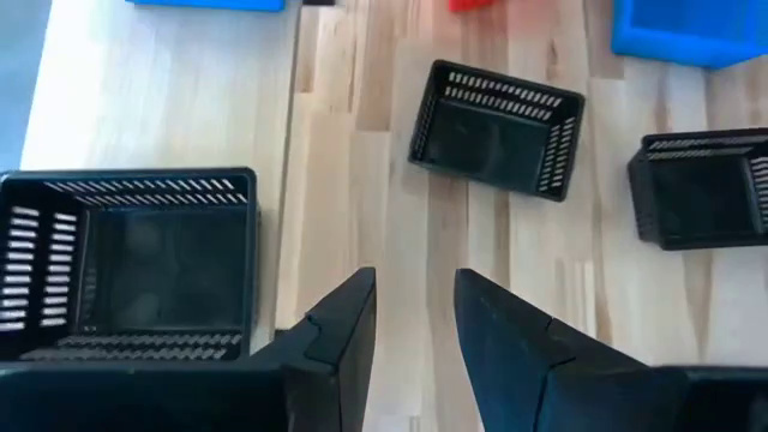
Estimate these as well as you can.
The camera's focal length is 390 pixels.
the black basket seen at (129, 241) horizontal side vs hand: Left
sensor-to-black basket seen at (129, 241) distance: 26.7 cm
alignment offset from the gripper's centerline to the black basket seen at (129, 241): Left: 19.0 cm and down: 5.0 cm
